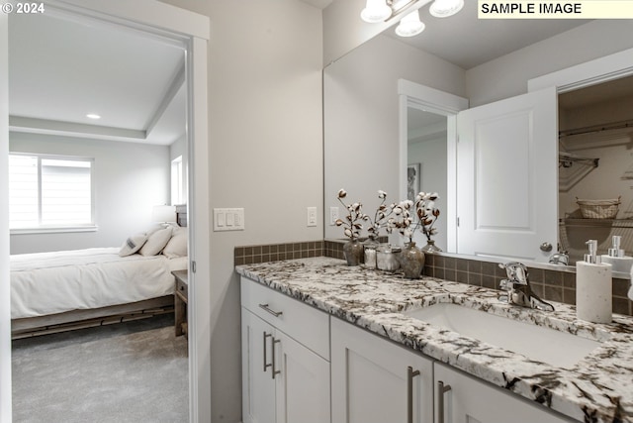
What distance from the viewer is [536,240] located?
41.7 inches

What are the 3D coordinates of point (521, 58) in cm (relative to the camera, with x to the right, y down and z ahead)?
(68, -50, 107)

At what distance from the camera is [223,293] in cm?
161

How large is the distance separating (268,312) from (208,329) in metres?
0.41

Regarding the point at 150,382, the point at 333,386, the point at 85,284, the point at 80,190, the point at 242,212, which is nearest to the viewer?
the point at 333,386

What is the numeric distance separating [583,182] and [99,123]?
576 cm

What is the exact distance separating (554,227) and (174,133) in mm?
5197

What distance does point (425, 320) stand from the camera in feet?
3.48

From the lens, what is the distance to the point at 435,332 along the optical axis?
2.52 feet

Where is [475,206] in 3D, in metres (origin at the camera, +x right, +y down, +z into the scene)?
(0.60, -0.02, 1.22)

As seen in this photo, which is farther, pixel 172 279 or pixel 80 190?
pixel 80 190

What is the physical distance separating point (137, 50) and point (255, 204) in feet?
6.38

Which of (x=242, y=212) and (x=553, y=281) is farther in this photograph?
(x=242, y=212)

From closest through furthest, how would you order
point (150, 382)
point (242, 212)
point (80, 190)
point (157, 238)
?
1. point (242, 212)
2. point (150, 382)
3. point (157, 238)
4. point (80, 190)

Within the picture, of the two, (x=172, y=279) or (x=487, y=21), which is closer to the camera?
(x=487, y=21)

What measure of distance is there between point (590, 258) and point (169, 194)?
20.6 ft

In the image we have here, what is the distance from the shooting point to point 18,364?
246 centimetres

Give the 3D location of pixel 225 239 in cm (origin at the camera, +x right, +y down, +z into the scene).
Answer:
(-45, 14, 161)

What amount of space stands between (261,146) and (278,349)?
997 mm

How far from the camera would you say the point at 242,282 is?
5.26 ft

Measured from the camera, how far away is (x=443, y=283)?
1.25 metres

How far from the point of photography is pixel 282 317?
4.11ft

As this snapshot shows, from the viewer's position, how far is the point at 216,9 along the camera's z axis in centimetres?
158
